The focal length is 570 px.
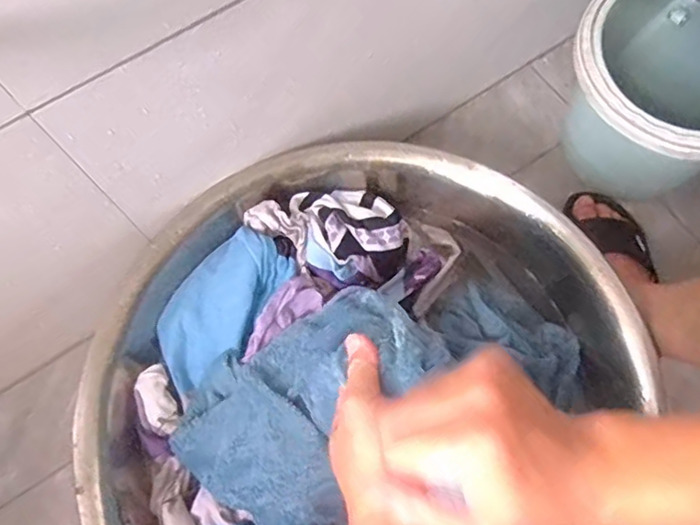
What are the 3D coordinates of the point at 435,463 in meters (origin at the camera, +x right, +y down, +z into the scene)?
(0.040, 0.093, 0.265)

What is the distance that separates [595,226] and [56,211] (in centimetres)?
69.9

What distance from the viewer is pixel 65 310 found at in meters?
0.748

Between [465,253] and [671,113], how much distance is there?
0.532 metres

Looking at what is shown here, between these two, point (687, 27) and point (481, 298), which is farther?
point (687, 27)

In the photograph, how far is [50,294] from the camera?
0.734 meters

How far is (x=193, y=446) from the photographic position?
1.974ft

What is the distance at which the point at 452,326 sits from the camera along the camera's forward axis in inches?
26.02

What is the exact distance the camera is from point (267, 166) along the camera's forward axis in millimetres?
645

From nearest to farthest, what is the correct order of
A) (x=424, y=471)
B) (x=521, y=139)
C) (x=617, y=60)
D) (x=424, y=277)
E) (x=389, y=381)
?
(x=424, y=471)
(x=389, y=381)
(x=424, y=277)
(x=521, y=139)
(x=617, y=60)

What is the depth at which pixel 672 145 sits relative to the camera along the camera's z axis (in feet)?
1.973

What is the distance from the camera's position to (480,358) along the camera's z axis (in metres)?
0.299

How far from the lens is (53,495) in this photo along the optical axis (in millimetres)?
699

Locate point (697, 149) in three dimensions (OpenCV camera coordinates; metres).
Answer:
(0.365, -0.119, 0.598)

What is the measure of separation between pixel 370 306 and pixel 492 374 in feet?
0.667

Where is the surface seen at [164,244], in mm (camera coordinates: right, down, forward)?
(-201, -19, 620)

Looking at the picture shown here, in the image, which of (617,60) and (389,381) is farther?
(617,60)

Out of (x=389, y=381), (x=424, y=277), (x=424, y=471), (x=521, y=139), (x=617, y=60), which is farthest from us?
(x=617, y=60)

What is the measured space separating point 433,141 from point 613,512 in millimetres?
687

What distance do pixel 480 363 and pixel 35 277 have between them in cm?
62.9

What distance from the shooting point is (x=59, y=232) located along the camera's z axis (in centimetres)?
72.1

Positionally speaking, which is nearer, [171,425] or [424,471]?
[424,471]

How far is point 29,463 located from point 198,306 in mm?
314
